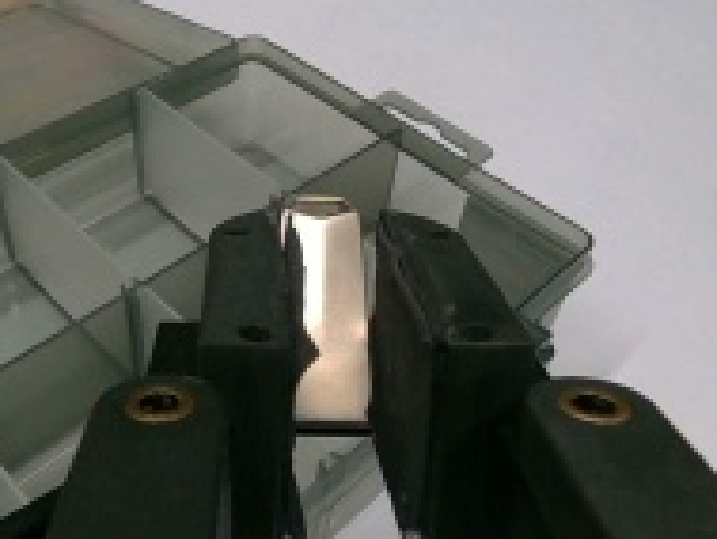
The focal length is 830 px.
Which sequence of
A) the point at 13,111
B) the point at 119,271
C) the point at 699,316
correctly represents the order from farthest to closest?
the point at 13,111, the point at 699,316, the point at 119,271

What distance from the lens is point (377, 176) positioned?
0.796 feet

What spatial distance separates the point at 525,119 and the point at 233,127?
11.6 cm

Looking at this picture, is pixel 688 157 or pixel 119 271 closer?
pixel 119 271

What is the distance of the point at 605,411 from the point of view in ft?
0.25

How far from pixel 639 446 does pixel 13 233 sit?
202mm

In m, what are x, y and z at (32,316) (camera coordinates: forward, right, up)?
(0.225, -0.093, -0.013)

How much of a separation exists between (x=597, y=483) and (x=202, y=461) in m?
0.03

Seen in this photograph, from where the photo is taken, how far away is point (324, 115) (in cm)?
25.8

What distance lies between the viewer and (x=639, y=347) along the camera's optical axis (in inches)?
9.80

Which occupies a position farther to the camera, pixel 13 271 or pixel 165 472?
pixel 13 271

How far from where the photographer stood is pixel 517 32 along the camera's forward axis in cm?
37.2

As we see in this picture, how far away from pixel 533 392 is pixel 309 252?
0.04 meters

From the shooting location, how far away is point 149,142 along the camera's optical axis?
0.801 feet

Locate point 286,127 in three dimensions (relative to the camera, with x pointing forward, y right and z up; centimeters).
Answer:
(27.3, -2.5, 4.7)

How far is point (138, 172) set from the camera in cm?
25.9

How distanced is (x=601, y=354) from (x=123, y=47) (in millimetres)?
199

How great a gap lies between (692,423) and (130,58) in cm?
22.0

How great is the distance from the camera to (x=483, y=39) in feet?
1.19

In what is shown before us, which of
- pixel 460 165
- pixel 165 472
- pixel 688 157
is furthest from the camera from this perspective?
pixel 688 157

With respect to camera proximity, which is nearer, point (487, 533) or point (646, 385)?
point (487, 533)

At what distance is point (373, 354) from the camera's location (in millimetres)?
102

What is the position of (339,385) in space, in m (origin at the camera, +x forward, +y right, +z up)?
(0.101, -0.003, -0.014)
